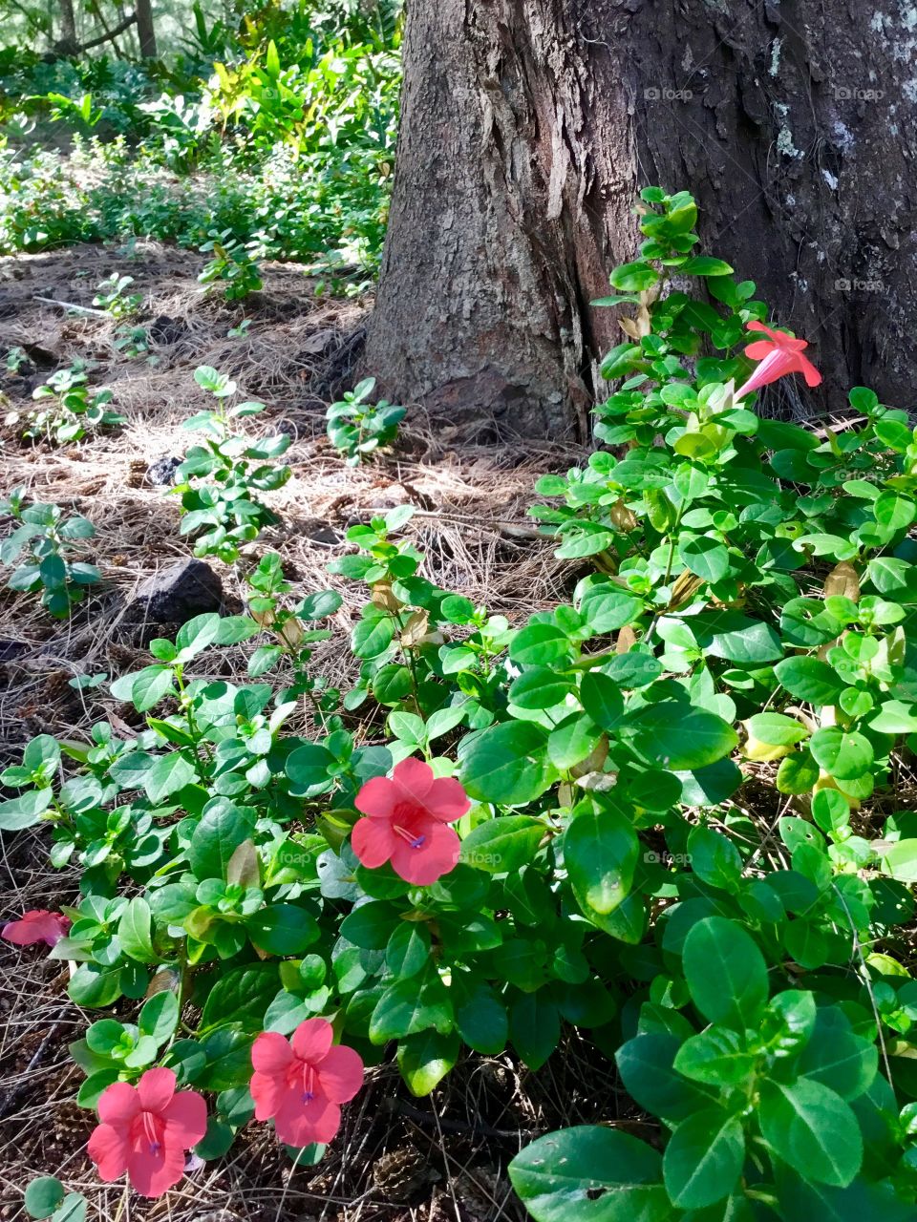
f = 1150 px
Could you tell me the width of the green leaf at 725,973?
about 3.2 cm
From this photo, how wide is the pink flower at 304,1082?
about 4.8 cm
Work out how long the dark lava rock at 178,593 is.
about 7.0 cm
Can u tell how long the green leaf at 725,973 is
about 4.7 cm
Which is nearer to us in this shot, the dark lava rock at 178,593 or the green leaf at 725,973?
the green leaf
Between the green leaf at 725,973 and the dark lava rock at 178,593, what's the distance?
about 50.9 cm
